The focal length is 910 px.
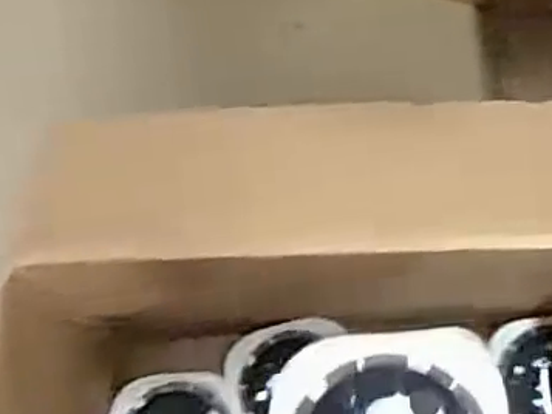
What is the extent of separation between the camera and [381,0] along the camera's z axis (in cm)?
123.4

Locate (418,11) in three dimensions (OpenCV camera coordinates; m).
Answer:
(0.196, -0.267, 1.228)

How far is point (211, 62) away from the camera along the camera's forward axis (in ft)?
4.166

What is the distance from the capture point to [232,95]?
1272 millimetres

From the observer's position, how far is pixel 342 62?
4.169 ft

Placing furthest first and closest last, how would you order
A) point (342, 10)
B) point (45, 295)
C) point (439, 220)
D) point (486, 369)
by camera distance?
point (342, 10) > point (439, 220) > point (45, 295) > point (486, 369)

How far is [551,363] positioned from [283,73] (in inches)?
22.41

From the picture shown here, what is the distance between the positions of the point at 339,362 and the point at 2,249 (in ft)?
1.882

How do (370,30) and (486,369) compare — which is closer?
(486,369)

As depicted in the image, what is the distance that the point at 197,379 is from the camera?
1003 mm

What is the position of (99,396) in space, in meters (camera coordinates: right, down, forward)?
(-0.184, 0.202, 0.990)

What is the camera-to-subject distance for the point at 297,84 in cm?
128.5

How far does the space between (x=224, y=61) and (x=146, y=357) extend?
17.58 inches

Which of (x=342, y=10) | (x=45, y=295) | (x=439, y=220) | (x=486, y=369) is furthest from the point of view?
(x=342, y=10)

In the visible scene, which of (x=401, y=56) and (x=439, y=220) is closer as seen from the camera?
(x=439, y=220)

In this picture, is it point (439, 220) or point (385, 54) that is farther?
point (385, 54)

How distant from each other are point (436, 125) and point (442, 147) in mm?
21

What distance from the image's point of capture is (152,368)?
102.7 centimetres

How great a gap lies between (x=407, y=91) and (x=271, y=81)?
19.2 centimetres

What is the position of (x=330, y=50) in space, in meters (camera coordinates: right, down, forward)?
(0.078, -0.218, 1.265)

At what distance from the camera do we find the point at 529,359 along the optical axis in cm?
93.7

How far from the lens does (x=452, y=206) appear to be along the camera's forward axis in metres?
0.843

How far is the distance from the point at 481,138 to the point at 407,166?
7.8 cm
